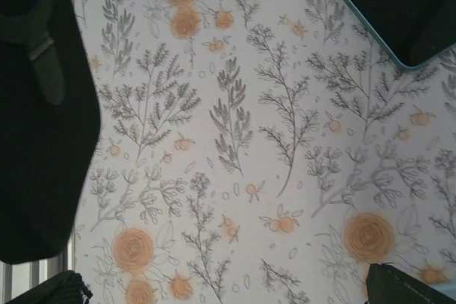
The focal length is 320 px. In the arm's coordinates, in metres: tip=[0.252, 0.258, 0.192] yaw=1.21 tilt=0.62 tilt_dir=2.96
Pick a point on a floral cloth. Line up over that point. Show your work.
Floral cloth: pixel (299, 163)
Where the gripper would land: (258, 247)
Gap right in the image: about 0.036 m
Gap up in the image: about 0.070 m
Image right, in the arm's axes = (cos(yaw), sin(yaw)) = (cos(1.21), sin(1.21)) = (0.353, 0.936)
Image up, in the arm's axes = (-sin(yaw), cos(yaw)) = (-0.936, 0.353)
Move = gap right * image right + gap up * image up = 0.036 * (0.353, 0.936) + 0.070 * (-0.936, 0.353) = (-0.053, 0.058) m
Goal = tip + move = (0.252, 0.258) + (-0.053, 0.058) = (0.199, 0.316) m
Length of the move = sqrt((-0.053)^2 + 0.058^2) = 0.079 m
Lined up before moving (within 0.02 m)? 0.079 >= 0.02, so no
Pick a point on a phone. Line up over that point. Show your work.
Phone: pixel (418, 20)
Where the gripper would land: (258, 247)
Gap right in the image: about 0.137 m
Gap up in the image: about 0.184 m
Image right, in the arm's axes = (cos(yaw), sin(yaw)) = (cos(1.21), sin(1.21)) = (0.353, 0.936)
Image up, in the arm's axes = (-sin(yaw), cos(yaw)) = (-0.936, 0.353)
Move = gap right * image right + gap up * image up = 0.137 * (0.353, 0.936) + 0.184 * (-0.936, 0.353) = (-0.124, 0.193) m
Goal = tip + move = (0.252, 0.258) + (-0.124, 0.193) = (0.128, 0.451) m
Length of the move = sqrt((-0.124)^2 + 0.193^2) = 0.229 m
Lined up before moving (within 0.02 m)? 0.229 >= 0.02, so no
